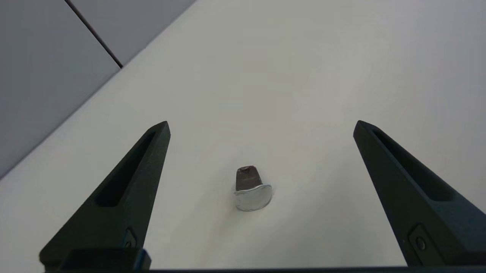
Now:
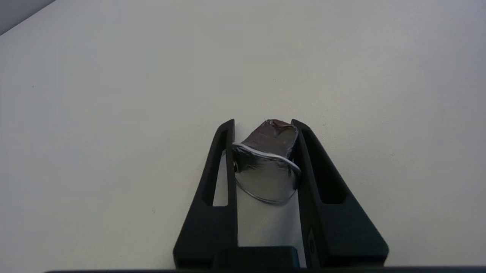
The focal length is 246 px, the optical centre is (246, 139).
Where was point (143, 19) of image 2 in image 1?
[143, 109]
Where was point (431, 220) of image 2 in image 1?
[314, 214]
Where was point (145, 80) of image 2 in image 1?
hidden
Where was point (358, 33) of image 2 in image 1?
[274, 106]
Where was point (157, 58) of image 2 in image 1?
hidden
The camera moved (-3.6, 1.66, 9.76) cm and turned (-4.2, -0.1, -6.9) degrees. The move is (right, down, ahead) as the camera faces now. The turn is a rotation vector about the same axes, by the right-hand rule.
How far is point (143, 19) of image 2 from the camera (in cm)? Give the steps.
Match in image 1: (143, 109)
Lens distortion: small
Without the rotation = (143, 109) rotated by (4.2, 0.1, 6.9) degrees = (148, 78)
Parallax in y = 78 - 19 = 59 px
Pixels from centre = 78 - 139 = -61 px
Depth = (focal length * move down - pixels from centre * move ahead) / parallax = (246 * 1.66 - (-61) * 9.76) / 59 = (408.36 - (-595.36)) / 59 = 1003.72 / 59 = 17.0 cm
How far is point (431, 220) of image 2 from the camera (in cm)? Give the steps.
Match in image 1: (314, 214)
Lens distortion: small
Without the rotation = (314, 214) rotated by (4.2, 0.1, 6.9) degrees = (305, 202)
Parallax in x = 305 - 431 = -126 px
Pixels from centre = 305 - 246 = 59 px
Depth = (focal length * move right - pixels from centre * move ahead) / parallax = (246 * (-3.6) - 59 * 9.76) / (-126) = (-885.6 - 575.84) / (-126) = -1461.44 / (-126) = 11.6 cm
